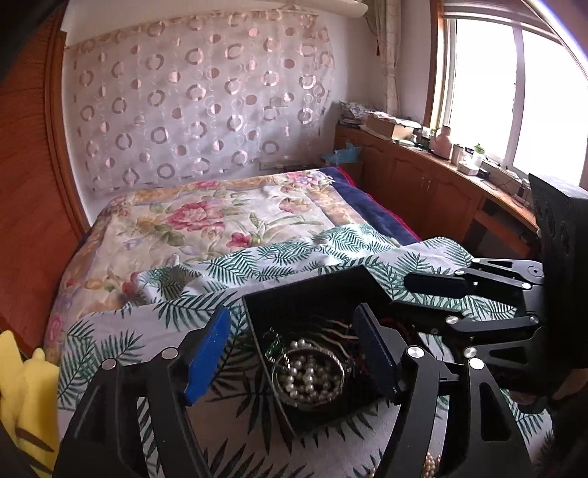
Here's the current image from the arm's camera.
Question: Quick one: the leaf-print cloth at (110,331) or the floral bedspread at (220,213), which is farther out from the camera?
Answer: floral bedspread

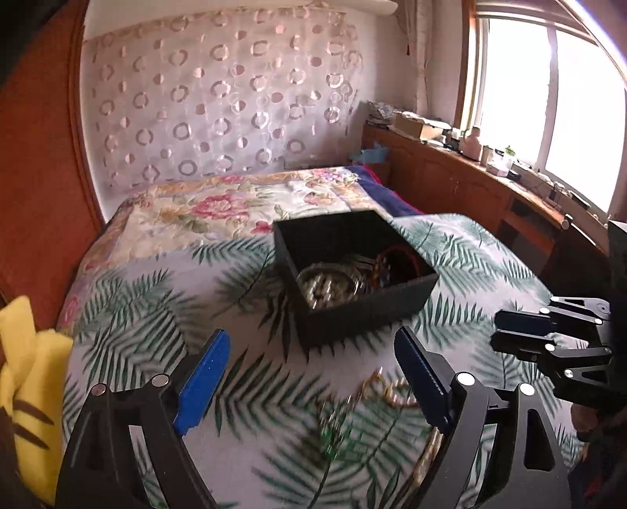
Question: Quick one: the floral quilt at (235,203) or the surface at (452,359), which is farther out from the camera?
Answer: floral quilt at (235,203)

